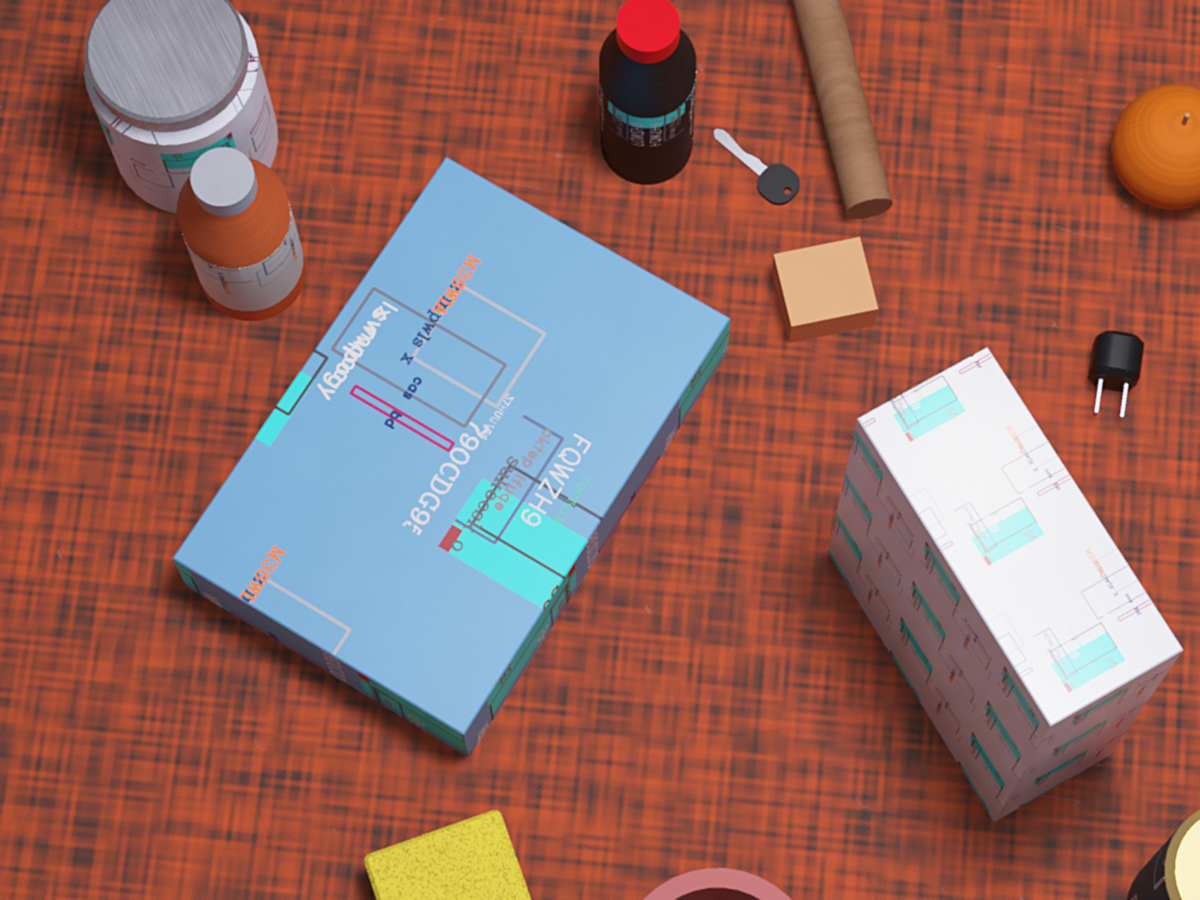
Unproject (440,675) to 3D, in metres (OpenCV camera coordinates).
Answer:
(-0.075, 0.106, 1.436)

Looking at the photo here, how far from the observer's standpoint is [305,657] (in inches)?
58.64

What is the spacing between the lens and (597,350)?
4.874 feet

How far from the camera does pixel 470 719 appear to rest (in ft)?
4.691

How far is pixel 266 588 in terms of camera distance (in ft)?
4.758

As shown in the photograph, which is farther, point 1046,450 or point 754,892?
point 754,892

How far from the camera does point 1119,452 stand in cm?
152.1

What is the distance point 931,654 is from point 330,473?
0.985ft

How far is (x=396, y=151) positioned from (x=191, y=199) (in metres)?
0.152

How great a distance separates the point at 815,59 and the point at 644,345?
7.51 inches

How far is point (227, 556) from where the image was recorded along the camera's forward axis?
1455mm

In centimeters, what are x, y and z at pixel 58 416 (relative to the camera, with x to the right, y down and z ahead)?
(-27.2, -1.7, 153.2)

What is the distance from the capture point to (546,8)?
159.9 cm

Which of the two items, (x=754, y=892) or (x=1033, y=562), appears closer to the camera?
(x=1033, y=562)

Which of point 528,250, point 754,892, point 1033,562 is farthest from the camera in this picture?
point 528,250

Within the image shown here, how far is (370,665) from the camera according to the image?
143.8cm

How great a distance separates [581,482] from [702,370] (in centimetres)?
8.7
